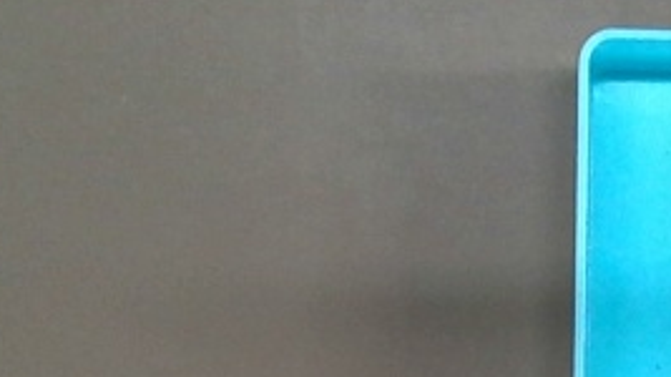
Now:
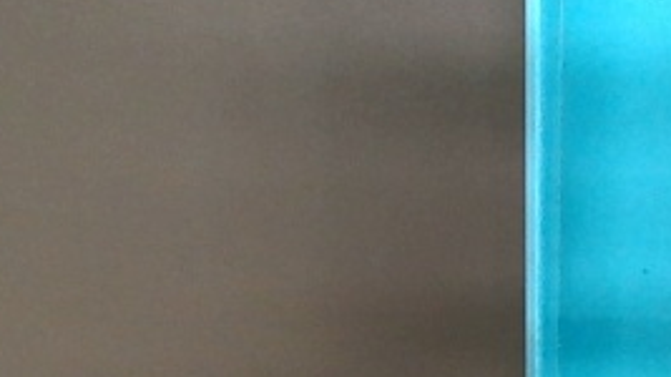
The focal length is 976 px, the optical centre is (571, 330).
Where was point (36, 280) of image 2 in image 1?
[158, 376]
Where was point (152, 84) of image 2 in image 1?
[269, 218]
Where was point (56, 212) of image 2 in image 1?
[181, 320]
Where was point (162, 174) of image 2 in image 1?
[271, 289]
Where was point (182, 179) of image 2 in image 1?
[287, 293]
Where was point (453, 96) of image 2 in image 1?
[507, 228]
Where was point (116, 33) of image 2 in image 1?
[246, 179]
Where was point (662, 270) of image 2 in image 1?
out of view
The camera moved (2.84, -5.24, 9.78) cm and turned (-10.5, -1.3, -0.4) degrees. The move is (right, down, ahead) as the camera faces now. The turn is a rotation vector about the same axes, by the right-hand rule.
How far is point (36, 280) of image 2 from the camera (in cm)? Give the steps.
Match in image 1: (158, 376)
Lens distortion: small
Corrected for the turn = (158, 376) rotated by (10.5, 1.3, 0.4) degrees = (181, 194)
Disparity in x = 181 − 36 = 145 px
Pixels from centre = 181 − 571 = -390 px
Depth = (focal length × move right − pixels from centre × move ahead) ÷ disparity = (976 × 2.84 − (-390) × 9.78) ÷ 145 = (2771.84 − (-3814.2)) ÷ 145 = 6586.04 ÷ 145 = 45.4 cm
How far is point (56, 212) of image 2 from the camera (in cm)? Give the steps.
Match in image 1: (181, 320)
Lens distortion: small
Corrected for the turn = (181, 320) rotated by (10.5, 1.3, 0.4) degrees = (200, 137)
Disparity in x = 200 − 56 = 144 px
Pixels from centre = 200 − 571 = -371 px
Depth = (focal length × move right − pixels from centre × move ahead) ÷ disparity = (976 × 2.84 − (-371) × 9.78) ÷ 144 = (2771.84 − (-3628.38)) ÷ 144 = 6400.22 ÷ 144 = 44.4 cm
